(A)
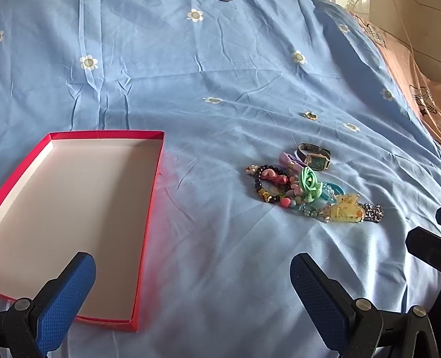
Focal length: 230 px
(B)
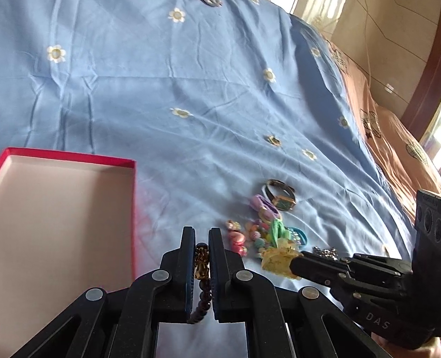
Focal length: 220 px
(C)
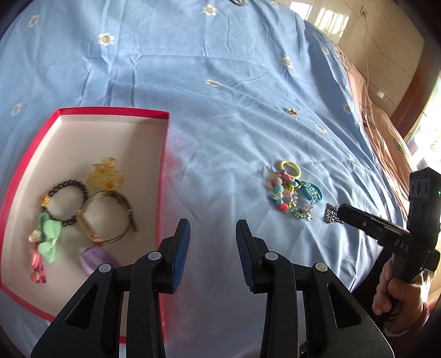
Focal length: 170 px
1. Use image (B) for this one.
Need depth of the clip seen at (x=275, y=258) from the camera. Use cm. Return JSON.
{"result_cm": 18.9}
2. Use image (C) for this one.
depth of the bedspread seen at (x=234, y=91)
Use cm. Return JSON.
{"result_cm": 37.5}
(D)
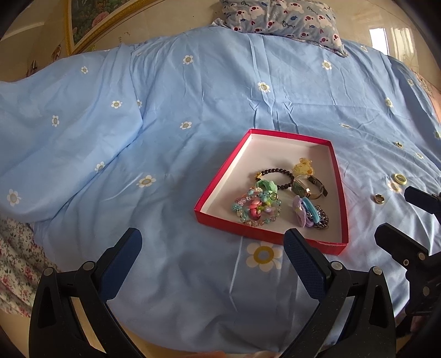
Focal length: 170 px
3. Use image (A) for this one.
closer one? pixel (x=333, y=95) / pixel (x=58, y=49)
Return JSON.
{"result": "pixel (x=58, y=49)"}
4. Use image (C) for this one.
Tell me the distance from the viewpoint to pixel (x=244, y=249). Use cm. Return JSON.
{"result_cm": 9.0}
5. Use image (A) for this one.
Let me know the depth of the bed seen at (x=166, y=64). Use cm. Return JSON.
{"result_cm": 54.4}
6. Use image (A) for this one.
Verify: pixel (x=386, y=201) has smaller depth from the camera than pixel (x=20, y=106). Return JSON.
{"result": true}
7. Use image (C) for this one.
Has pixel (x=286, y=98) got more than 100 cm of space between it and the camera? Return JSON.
{"result": false}
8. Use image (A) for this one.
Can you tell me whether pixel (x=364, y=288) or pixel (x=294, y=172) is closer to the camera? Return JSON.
{"result": "pixel (x=364, y=288)"}
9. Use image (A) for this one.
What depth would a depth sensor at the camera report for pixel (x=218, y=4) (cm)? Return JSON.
{"result_cm": 55.6}
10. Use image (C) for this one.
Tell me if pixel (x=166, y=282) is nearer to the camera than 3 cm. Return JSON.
{"result": false}
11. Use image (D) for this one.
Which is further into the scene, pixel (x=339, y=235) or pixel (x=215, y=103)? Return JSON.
{"result": "pixel (x=215, y=103)"}
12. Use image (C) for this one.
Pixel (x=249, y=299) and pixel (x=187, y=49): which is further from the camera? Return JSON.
{"result": "pixel (x=187, y=49)"}
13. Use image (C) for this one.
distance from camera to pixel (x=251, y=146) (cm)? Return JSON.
{"result_cm": 27.8}
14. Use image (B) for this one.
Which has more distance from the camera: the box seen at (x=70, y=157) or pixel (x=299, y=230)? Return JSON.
{"result": "pixel (x=299, y=230)"}
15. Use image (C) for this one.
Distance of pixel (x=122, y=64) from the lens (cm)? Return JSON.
{"result_cm": 31.7}
